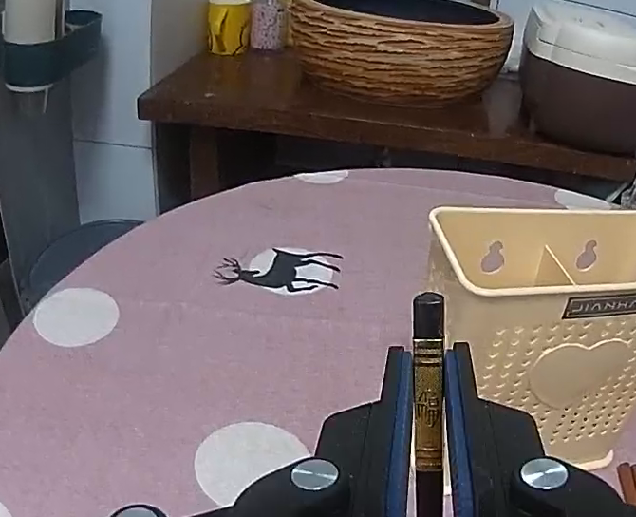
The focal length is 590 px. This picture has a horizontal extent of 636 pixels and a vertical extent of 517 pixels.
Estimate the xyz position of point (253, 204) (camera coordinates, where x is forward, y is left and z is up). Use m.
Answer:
(0.591, 0.066, 0.054)

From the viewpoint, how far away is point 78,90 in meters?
0.936

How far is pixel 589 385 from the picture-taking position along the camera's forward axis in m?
0.275

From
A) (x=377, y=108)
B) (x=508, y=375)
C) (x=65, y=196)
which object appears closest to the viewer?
(x=508, y=375)

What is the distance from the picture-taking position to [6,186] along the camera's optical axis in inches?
31.37

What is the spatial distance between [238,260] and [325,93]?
48.9 centimetres

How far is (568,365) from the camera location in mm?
261

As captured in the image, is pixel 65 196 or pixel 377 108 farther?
pixel 65 196

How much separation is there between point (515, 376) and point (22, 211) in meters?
0.837

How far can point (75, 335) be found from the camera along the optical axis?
1.351ft

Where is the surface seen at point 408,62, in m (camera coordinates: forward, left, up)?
(0.806, -0.127, 0.285)

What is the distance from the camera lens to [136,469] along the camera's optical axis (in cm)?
32.1

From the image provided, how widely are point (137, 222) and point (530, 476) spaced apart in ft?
3.358

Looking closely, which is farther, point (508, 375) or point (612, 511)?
point (508, 375)

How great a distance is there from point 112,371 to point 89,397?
2.8 cm

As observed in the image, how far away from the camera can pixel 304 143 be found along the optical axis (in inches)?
39.94

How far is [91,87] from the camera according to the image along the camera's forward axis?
36.60 inches

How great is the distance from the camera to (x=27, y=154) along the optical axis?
0.841 meters

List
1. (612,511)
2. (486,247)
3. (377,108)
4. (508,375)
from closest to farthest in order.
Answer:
(612,511) < (508,375) < (486,247) < (377,108)

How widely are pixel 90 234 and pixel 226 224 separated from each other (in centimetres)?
54.6

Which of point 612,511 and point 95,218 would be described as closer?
point 612,511

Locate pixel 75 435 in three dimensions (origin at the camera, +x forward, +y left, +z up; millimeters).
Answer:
(335, 157, -112)

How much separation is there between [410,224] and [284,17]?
67.3 centimetres
